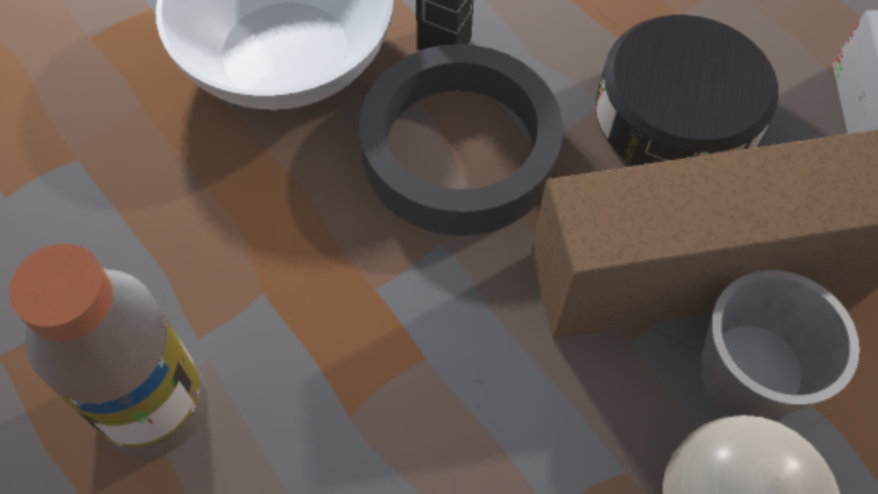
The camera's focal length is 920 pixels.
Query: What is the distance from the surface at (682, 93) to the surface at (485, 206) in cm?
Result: 11.3 cm
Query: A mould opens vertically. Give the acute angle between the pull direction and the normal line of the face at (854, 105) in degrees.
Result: 90°
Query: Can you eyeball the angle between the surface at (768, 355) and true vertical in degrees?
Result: 90°
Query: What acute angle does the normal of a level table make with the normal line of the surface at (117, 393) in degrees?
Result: 90°
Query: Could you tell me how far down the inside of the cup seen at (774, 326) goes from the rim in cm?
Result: 3.8 cm
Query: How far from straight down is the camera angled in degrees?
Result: 27°
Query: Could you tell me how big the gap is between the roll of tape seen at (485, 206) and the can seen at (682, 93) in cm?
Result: 2.3 cm
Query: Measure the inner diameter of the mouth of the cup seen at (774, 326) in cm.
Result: 5.1 cm
